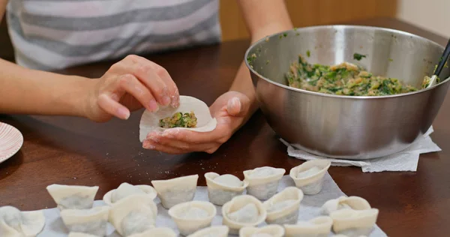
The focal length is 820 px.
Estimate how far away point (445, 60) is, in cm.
100.1
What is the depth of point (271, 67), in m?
1.093
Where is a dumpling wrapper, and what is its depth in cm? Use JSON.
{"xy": [169, 111], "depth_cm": 98.3}
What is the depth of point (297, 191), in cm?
89.2
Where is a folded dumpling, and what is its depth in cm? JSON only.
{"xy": [128, 192], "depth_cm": 89.0}
